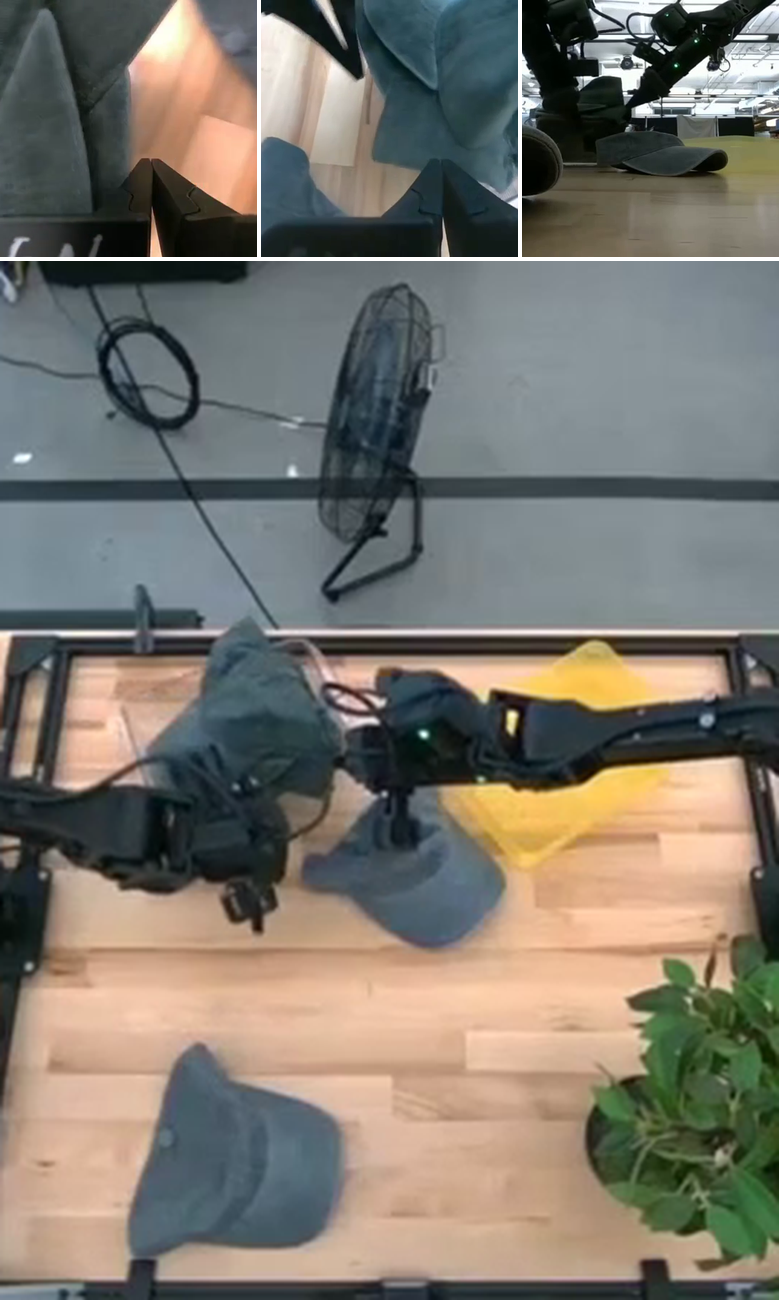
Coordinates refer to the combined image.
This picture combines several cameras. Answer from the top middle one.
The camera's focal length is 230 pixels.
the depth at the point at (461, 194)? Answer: 7.0 cm.
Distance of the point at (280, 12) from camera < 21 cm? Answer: Yes.
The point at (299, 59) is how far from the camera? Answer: 28.5 cm.
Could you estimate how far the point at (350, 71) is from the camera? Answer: 17.8 cm.
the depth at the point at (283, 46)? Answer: 28.8 cm.
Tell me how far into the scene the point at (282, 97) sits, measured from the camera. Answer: 25.7 cm.
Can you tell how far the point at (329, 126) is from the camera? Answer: 25.3 cm.
